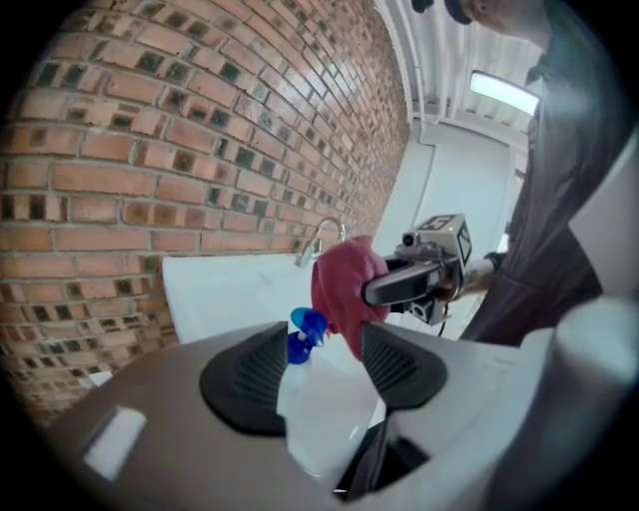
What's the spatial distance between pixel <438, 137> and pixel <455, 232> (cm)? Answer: ~233.6 cm
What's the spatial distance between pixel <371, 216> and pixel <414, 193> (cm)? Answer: ~74.6 cm
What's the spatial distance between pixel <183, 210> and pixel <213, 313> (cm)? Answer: ~24.9 cm
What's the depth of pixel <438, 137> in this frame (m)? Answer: ~1.371 m
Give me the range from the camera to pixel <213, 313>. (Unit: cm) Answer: ~26.7 cm
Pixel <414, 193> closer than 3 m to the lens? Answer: yes
